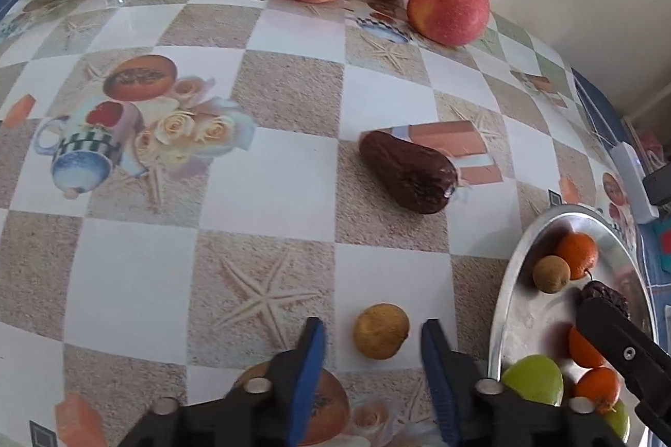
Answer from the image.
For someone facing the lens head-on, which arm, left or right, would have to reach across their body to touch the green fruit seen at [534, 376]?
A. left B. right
B
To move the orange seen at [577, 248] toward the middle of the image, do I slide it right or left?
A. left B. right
A
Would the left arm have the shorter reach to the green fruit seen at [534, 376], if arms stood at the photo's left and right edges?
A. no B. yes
A
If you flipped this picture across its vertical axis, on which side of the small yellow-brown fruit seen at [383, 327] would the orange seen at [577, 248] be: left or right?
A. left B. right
A
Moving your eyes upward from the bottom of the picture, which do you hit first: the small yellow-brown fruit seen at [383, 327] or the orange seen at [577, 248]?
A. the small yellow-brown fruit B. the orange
A
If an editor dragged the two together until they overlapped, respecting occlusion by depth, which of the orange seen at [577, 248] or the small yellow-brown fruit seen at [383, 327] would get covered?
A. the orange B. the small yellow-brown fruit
A
